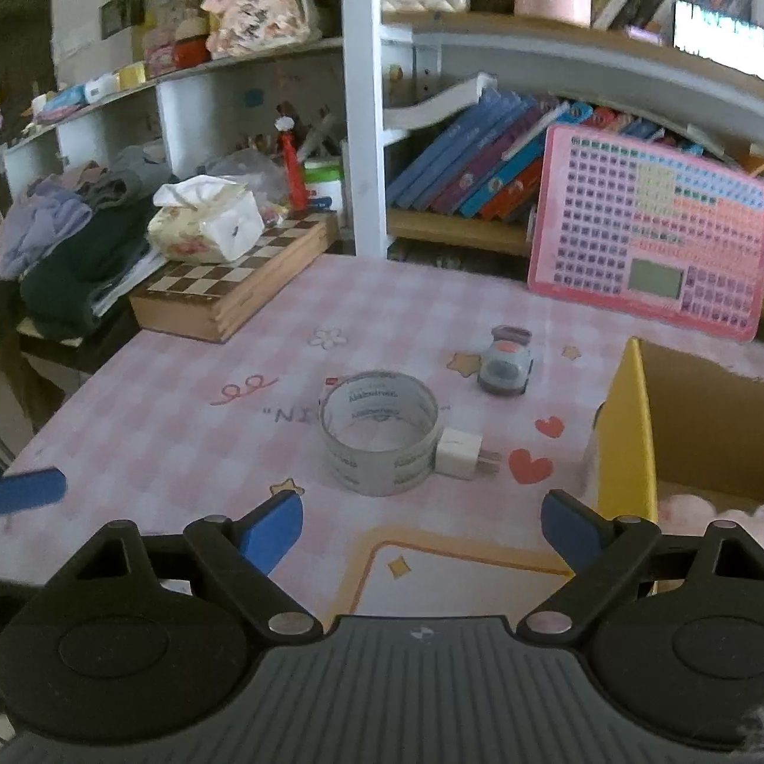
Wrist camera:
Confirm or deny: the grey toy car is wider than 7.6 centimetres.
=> No
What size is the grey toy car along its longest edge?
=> around 6.2 centimetres
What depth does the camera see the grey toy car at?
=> 35.7 centimetres or so.
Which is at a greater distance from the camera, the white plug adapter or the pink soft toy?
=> Probably the white plug adapter.
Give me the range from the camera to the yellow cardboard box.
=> The yellow cardboard box sits about 20.4 centimetres away.
